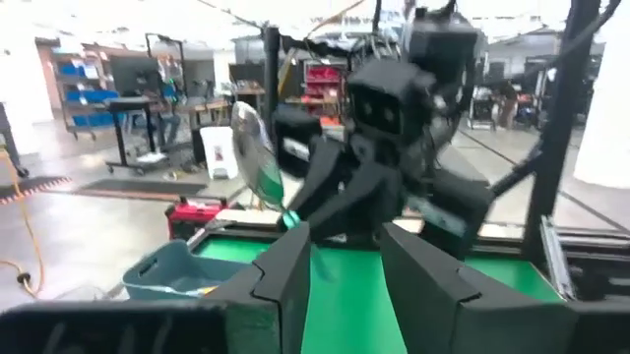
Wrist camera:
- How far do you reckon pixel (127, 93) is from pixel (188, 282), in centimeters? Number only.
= 428.2
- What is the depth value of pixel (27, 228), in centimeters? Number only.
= 270.7
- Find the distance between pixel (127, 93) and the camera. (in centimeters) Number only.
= 403.0
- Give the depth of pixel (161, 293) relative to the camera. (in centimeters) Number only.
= 45.2
